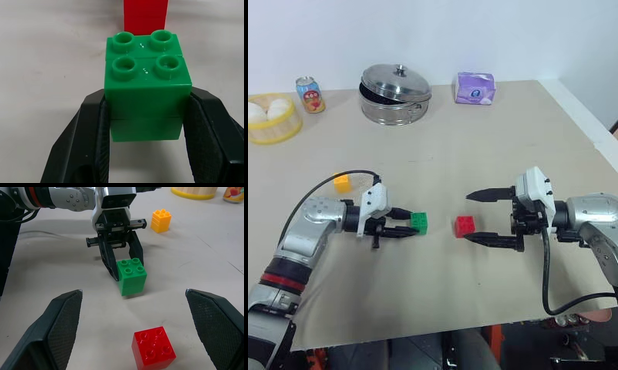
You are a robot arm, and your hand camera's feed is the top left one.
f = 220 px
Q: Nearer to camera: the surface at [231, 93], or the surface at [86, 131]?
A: the surface at [86, 131]
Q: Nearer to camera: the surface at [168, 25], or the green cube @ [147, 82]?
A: the green cube @ [147, 82]
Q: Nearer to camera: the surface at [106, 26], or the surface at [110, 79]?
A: the surface at [110, 79]
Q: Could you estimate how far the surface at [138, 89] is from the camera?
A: 3.2 inches
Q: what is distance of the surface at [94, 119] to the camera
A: 2.8 inches
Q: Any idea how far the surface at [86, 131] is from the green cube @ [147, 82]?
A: 1.1 inches
